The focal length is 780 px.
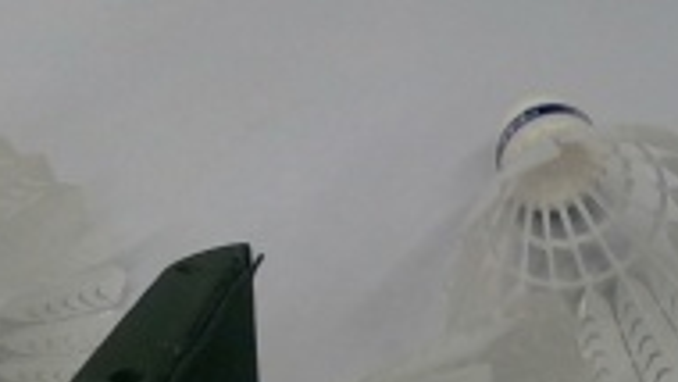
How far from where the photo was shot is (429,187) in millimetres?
210

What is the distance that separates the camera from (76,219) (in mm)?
227

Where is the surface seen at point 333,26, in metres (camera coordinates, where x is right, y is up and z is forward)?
(-0.001, 0.057, 0.275)

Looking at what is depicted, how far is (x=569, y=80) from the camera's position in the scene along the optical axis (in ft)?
0.753

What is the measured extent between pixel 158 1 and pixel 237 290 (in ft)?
0.793

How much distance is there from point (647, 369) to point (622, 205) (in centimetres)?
4.0

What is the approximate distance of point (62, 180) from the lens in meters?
0.245

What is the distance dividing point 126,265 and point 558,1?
16.1 cm

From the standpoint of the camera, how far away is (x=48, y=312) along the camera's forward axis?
20.5 centimetres

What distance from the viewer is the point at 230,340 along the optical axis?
0.091 meters

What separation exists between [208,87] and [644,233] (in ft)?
0.497

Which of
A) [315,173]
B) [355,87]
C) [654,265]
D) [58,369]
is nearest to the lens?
[654,265]

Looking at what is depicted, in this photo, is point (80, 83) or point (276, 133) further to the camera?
point (80, 83)

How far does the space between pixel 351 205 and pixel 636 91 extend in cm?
8.9

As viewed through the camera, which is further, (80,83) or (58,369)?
(80,83)

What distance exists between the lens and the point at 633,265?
17.3 centimetres

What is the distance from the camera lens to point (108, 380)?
0.237ft

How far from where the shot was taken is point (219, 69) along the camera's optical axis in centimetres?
27.0

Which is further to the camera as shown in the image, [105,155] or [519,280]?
[105,155]

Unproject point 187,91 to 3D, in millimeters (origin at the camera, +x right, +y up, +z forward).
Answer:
(-50, 33, 265)

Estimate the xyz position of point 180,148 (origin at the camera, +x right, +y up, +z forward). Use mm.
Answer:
(-48, 13, 244)

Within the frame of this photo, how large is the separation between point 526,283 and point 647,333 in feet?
0.097

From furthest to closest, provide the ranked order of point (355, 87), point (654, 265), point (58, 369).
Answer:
point (355, 87) > point (58, 369) > point (654, 265)
